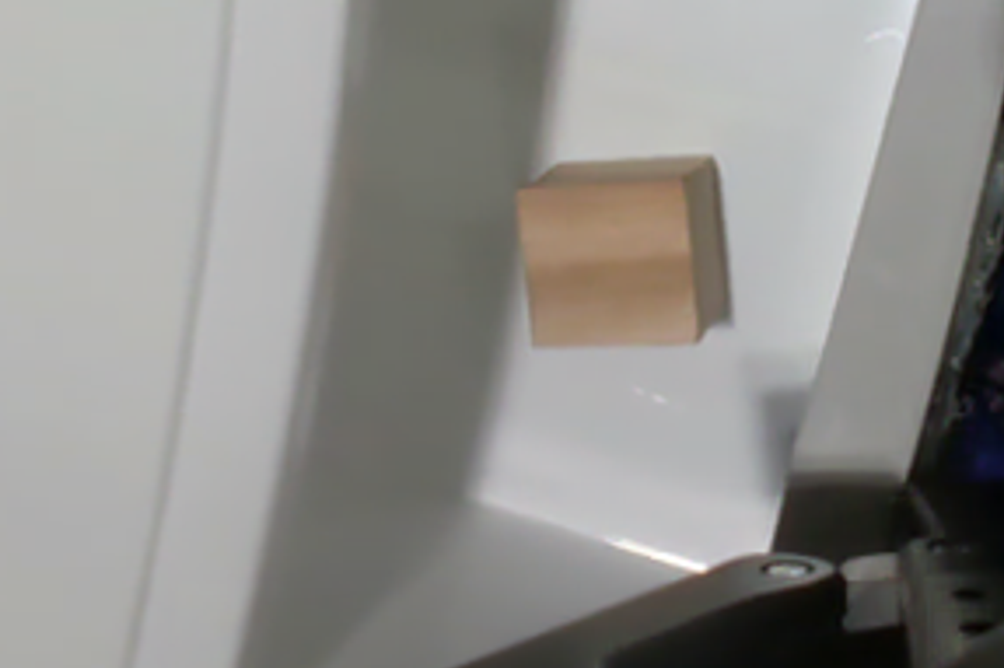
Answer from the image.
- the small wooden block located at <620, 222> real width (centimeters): 4
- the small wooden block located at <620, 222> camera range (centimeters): 28
